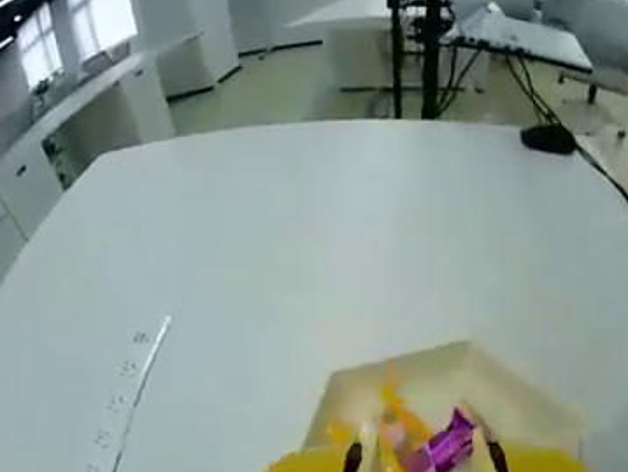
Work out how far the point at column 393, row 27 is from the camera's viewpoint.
I'd estimate 56.7 in.
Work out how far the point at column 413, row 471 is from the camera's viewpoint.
I'd estimate 8.3 in.
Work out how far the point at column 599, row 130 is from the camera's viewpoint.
I'd estimate 75.1 in.
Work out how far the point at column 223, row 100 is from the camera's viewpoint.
I'd estimate 133.5 in.
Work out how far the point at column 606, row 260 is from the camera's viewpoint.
I'd estimate 12.7 in.
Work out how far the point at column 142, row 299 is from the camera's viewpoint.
I'd estimate 17.5 in.
